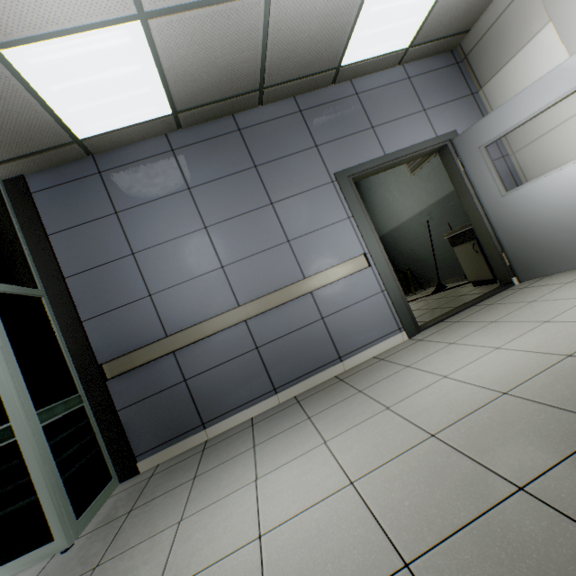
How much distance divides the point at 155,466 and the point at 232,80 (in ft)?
13.1

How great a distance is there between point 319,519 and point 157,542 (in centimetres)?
104

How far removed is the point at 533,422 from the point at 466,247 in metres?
3.65

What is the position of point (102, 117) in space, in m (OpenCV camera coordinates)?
(-1.78, -1.63, 2.75)

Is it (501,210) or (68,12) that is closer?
(68,12)

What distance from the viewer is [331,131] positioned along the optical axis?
3.62 metres

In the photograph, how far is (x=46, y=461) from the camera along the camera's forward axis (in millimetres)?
2111

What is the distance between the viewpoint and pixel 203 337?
305 cm

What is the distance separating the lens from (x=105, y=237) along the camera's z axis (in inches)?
121

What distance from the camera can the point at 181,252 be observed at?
3.17 metres

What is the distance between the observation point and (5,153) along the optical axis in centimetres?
269

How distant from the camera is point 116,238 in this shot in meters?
3.09

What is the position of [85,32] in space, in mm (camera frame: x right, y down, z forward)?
(-1443, -1822, 2057)

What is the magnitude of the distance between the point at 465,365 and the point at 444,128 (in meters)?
3.32

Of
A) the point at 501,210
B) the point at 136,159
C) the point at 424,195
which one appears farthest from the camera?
the point at 424,195

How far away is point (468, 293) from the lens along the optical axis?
172 inches

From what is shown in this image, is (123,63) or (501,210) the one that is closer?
(123,63)

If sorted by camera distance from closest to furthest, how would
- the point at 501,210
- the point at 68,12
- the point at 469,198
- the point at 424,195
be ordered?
the point at 68,12 < the point at 501,210 < the point at 469,198 < the point at 424,195

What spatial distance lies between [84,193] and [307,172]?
8.18 feet

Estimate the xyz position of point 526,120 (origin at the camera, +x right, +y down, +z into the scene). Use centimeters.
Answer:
(260, -183, 315)

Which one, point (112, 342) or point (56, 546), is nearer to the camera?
point (56, 546)

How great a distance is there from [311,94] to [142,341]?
357cm

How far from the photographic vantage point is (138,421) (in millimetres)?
2916
